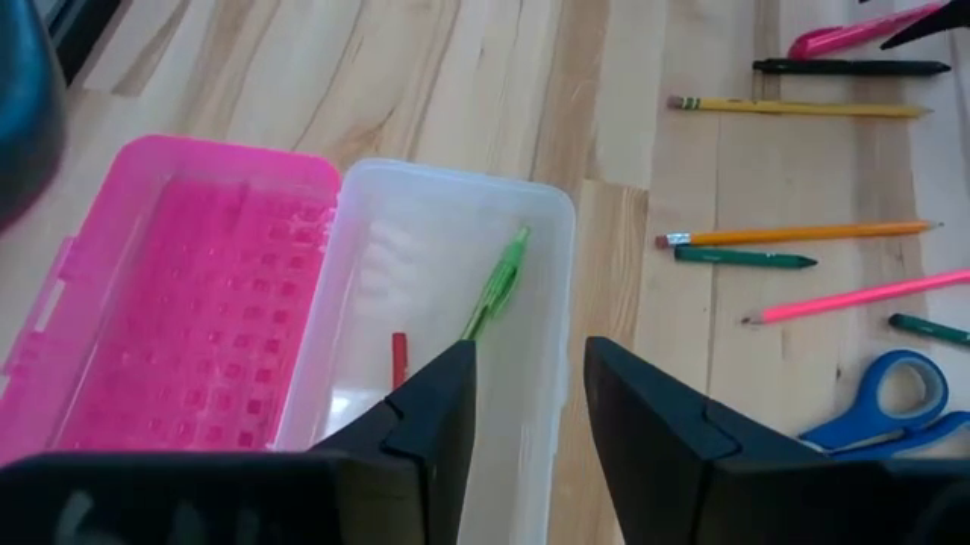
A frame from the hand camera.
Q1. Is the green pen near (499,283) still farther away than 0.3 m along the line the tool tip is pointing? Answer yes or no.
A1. no

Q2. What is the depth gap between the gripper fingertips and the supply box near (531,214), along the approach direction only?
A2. 8 in

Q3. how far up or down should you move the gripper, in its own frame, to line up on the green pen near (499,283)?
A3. down: 2 in

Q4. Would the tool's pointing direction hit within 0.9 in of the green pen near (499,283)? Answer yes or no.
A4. no

